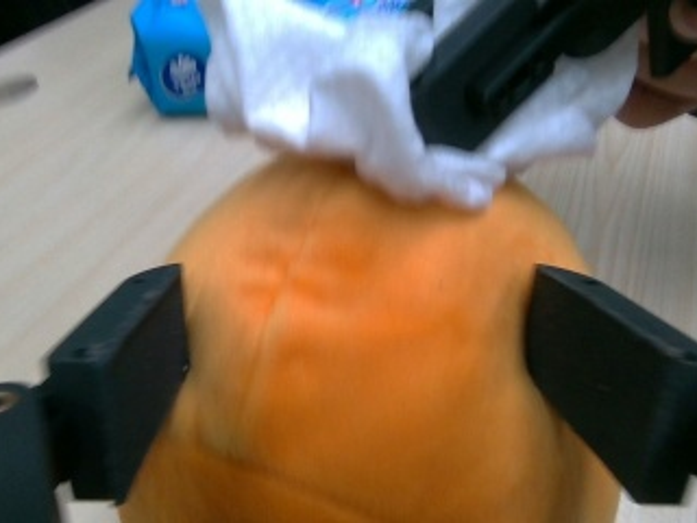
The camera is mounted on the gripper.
What's the camera depth reading for the spot at pixel (x=129, y=310) in millimetres?
The camera is 71 millimetres from the spot at pixel (x=129, y=310).

I'd like the distance from the camera to the spot at pixel (x=676, y=465). (Unit: millimetres)
That's 67 millimetres.

closer one? the spot at pixel (x=617, y=277) / the spot at pixel (x=467, y=227)
The nearer one is the spot at pixel (x=467, y=227).

How far does the spot at pixel (x=131, y=391) lie from the point of view of this shot in millimetres?
Estimated at 66 millimetres.

What's the distance from my viewpoint to the spot at pixel (x=436, y=96) in millimetres?
I'd say 92 millimetres.

